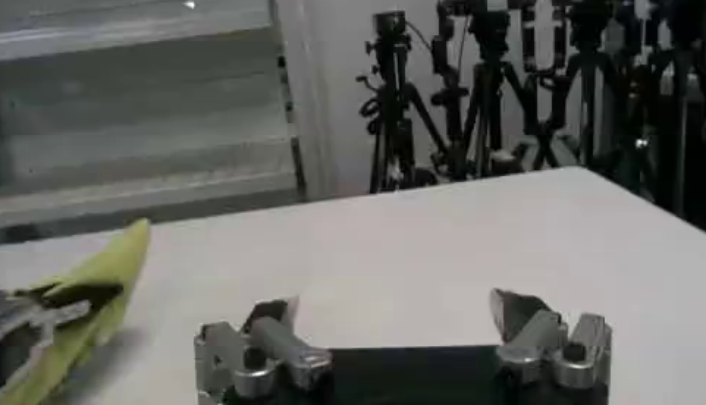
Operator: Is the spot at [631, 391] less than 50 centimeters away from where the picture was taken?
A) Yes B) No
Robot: A
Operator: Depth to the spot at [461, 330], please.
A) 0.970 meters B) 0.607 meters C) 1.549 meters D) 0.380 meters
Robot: D
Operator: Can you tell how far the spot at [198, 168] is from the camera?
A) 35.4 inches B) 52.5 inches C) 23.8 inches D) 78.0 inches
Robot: B
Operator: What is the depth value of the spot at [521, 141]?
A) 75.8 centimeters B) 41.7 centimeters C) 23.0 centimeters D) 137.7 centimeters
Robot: D
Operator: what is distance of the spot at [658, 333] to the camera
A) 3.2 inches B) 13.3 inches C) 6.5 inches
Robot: B
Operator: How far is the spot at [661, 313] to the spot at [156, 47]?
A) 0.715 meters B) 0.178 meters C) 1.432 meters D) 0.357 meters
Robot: C
